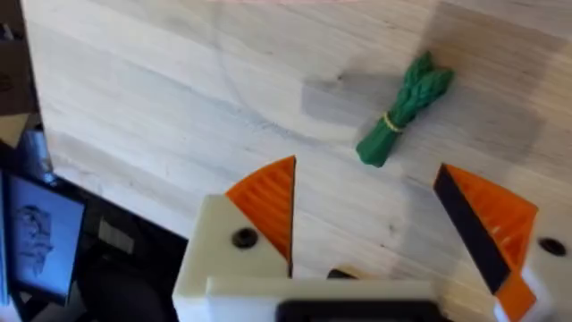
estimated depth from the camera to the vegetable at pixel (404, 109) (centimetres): 25
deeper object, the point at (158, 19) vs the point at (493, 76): point at (158, 19)
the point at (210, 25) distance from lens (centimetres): 30
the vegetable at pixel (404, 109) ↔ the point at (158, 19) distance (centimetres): 25
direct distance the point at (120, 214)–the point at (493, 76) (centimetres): 219
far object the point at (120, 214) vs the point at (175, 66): point at (120, 214)
